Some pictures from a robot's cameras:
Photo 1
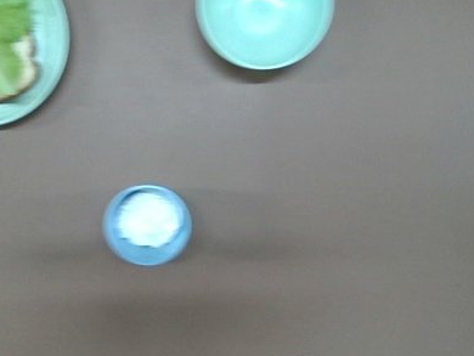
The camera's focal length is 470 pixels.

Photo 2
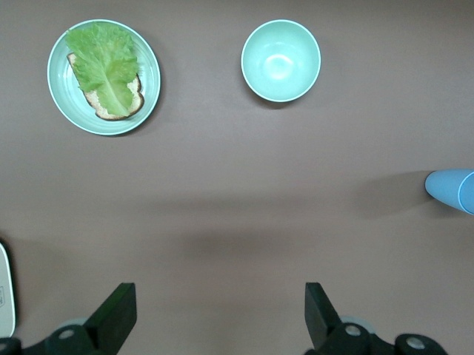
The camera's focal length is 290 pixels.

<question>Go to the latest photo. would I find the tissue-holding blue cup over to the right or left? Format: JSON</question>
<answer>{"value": "right"}</answer>
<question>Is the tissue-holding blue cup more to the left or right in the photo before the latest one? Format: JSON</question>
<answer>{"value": "left"}</answer>
